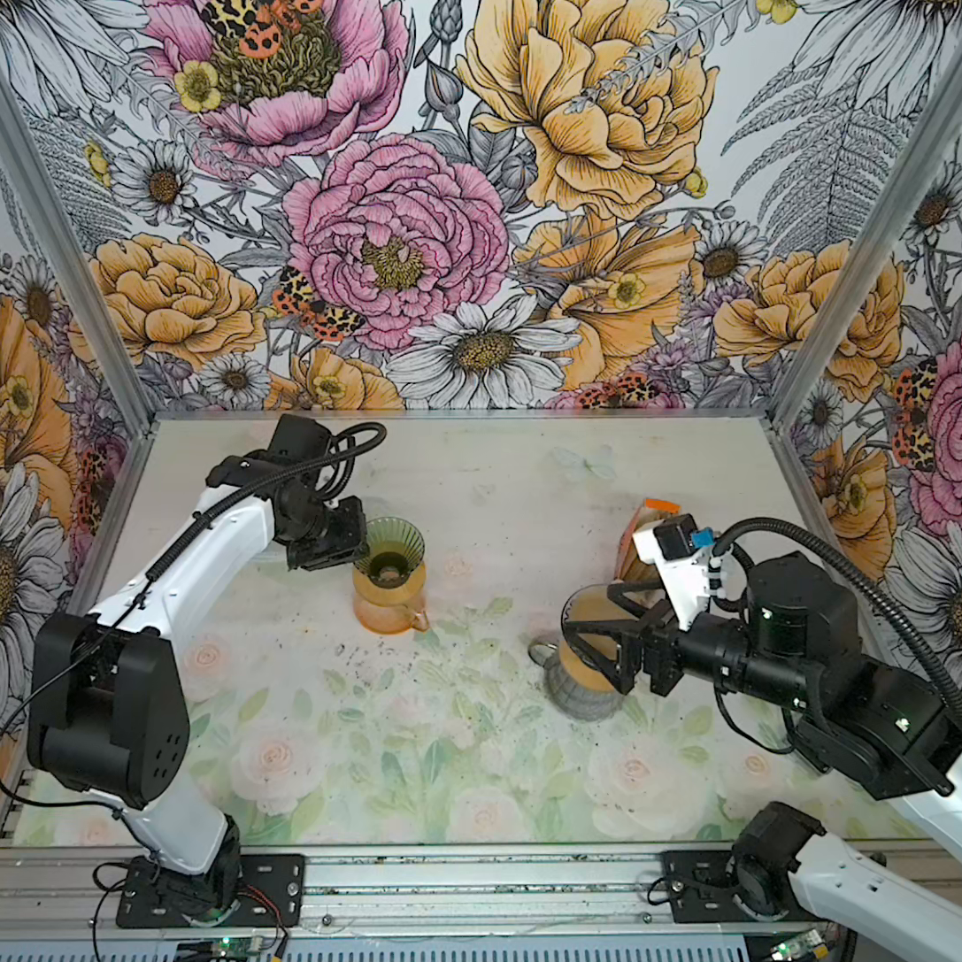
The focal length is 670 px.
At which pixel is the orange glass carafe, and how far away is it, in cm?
(387, 619), 96.0 cm
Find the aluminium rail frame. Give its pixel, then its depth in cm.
(583, 916), 74.1 cm
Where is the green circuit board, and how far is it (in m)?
(785, 950), 0.722 m
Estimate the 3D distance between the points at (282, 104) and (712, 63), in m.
0.553
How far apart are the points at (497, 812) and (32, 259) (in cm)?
97.4
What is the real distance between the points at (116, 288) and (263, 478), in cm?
66.9
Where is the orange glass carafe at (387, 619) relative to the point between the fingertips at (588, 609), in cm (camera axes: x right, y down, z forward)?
-22.0, 7.3, 29.4
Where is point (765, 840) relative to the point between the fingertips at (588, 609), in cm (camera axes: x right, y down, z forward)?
17.7, 22.9, 0.1
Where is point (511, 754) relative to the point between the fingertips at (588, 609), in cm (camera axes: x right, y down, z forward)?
-5.4, 22.1, 18.7
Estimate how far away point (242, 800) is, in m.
0.817
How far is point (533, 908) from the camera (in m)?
0.743
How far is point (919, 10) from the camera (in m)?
0.804
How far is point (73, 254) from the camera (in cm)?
101.2
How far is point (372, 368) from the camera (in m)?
1.212
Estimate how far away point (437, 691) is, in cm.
90.8
